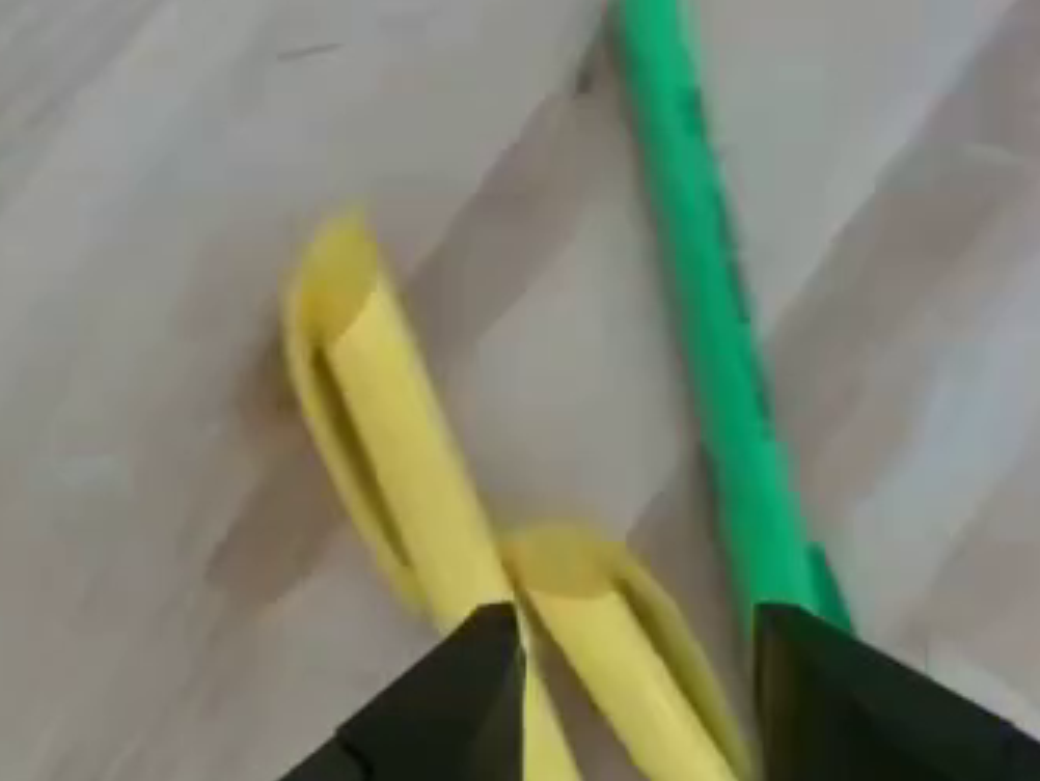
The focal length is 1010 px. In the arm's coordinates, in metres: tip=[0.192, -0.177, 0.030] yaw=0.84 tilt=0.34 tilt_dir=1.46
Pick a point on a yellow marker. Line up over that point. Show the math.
Yellow marker: pixel (611, 620)
Spot straight below the gripper: (526, 555)
Gap right in the image ~ 0.012 m
Gap up in the image ~ -0.010 m
Image right, in the arm's axes = (cos(yaw), sin(yaw)) = (cos(0.84), sin(0.84)) = (0.667, 0.745)
Image up, in the arm's axes = (-sin(yaw), cos(yaw)) = (-0.745, 0.667)
Move = gap right * image right + gap up * image up = 0.012 * (0.667, 0.745) + (-0.010) * (-0.745, 0.667) = (0.015, 0.002) m
Goal = tip + move = (0.192, -0.177) + (0.015, 0.002) = (0.207, -0.175) m
Length of the move = sqrt(0.015**2 + 0.002**2) = 0.015 m
Lined up before moving (within 0.02 m)? 0.015 < 0.02, so yes
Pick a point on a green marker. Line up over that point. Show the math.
Green marker: pixel (780, 564)
Spot straight below the gripper: (526, 555)
Gap right in the image ~ 0.039 m
Gap up in the image ~ -0.003 m
Image right, in the arm's axes = (cos(yaw), sin(yaw)) = (cos(0.84), sin(0.84)) = (0.667, 0.745)
Image up, in the arm's axes = (-sin(yaw), cos(yaw)) = (-0.745, 0.667)
Move = gap right * image right + gap up * image up = 0.039 * (0.667, 0.745) + (-0.003) * (-0.745, 0.667) = (0.028, 0.027) m
Goal = tip + move = (0.192, -0.177) + (0.028, 0.027) = (0.220, -0.150) m
Length of the move = sqrt(0.028**2 + 0.027**2) = 0.039 m
Lined up before moving (within 0.02 m)? 0.039 >= 0.02, so no
